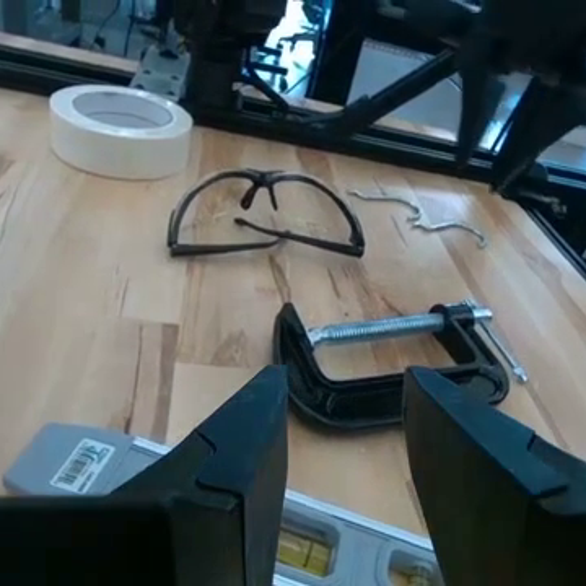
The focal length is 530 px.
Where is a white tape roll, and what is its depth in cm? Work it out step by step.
Position in the image: (119, 127)
Opposite edges: (53, 126), (189, 138)
Size in pixels = sqrt((189 - 53)^2 + (138 - 126)^2) = 137 px
Real size ≈ 10.6 cm
Distance = focal length * real size / size in pixels = 530 * 10.6 / 137 = 41.0 cm
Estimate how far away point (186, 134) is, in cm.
45.3
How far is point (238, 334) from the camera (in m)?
0.316
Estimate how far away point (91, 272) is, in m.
0.326
